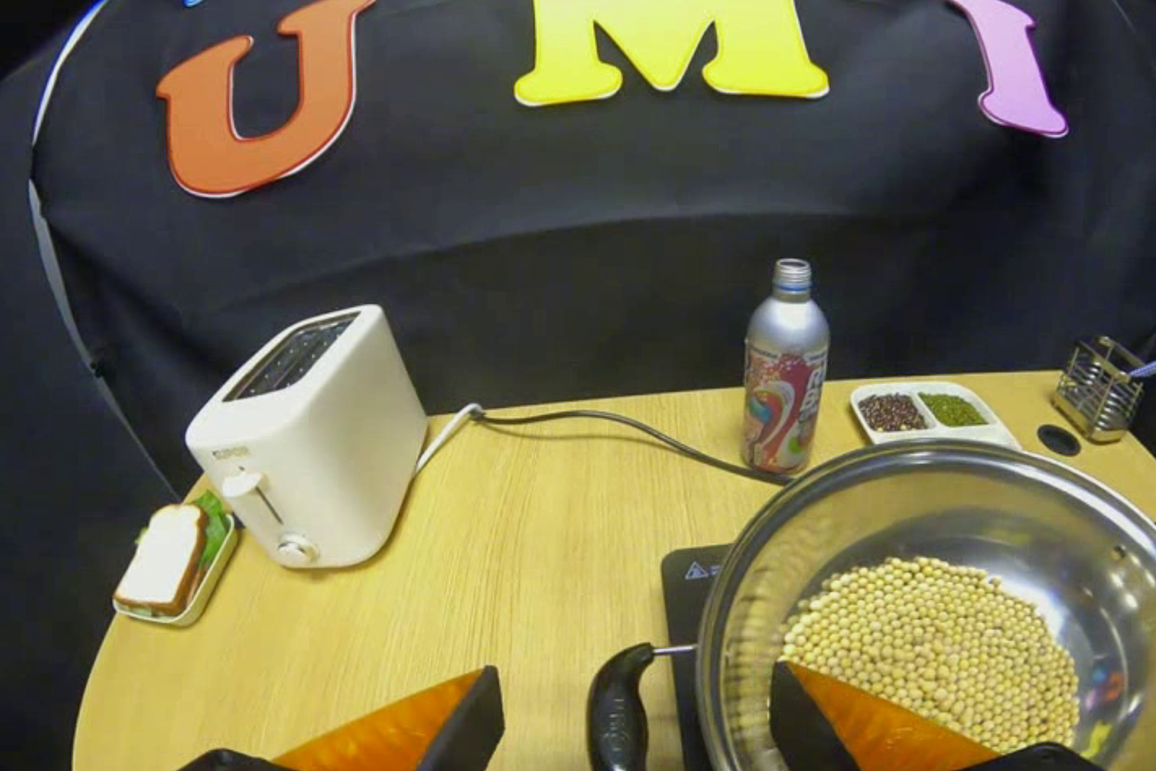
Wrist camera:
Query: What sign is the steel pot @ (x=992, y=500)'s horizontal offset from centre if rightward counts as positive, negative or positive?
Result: positive
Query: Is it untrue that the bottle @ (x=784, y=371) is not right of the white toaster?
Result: yes
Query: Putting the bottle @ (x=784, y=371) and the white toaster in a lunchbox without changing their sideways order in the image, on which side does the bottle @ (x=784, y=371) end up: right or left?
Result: right
